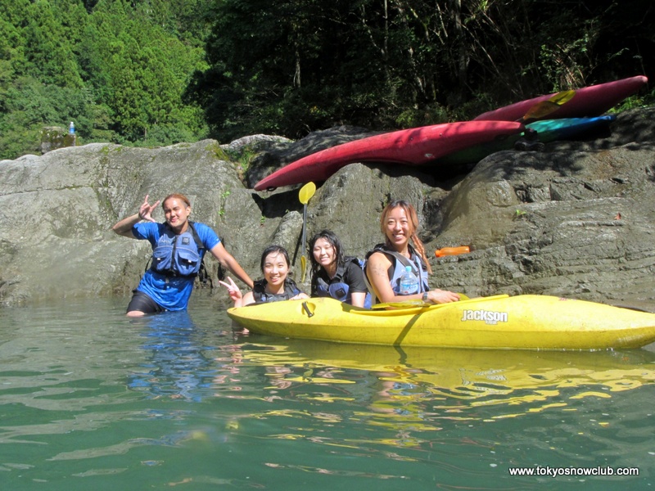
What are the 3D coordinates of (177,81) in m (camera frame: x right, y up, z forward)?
(-12.35, 13.49, 50.34)

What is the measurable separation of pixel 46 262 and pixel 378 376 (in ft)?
21.9

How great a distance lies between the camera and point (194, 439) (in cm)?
204

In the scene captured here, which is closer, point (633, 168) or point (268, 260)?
point (268, 260)

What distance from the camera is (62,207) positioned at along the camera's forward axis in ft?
32.6

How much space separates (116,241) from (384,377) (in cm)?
661

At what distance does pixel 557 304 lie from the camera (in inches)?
145

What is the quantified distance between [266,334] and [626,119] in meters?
5.86

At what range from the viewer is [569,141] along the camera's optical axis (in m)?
7.91

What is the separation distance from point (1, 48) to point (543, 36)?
4046cm

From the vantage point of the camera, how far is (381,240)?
7.74m

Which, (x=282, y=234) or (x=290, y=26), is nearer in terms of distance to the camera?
(x=282, y=234)

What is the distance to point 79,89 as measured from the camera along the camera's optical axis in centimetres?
4247

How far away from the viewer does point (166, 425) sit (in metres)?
2.18

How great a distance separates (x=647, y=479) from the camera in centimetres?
172

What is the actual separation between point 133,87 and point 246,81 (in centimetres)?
3130

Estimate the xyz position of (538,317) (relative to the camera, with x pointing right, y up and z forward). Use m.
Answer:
(1.25, -0.43, 3.64)

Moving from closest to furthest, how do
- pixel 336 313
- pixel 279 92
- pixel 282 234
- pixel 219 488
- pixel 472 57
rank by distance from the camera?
pixel 219 488, pixel 336 313, pixel 282 234, pixel 472 57, pixel 279 92

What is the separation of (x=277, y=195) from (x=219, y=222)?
112cm

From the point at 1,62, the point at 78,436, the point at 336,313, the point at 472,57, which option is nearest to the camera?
the point at 78,436

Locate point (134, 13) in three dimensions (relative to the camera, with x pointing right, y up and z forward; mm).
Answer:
(-20499, 24677, 65125)

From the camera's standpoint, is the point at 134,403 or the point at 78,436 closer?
the point at 78,436

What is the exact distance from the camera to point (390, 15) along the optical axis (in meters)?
13.7
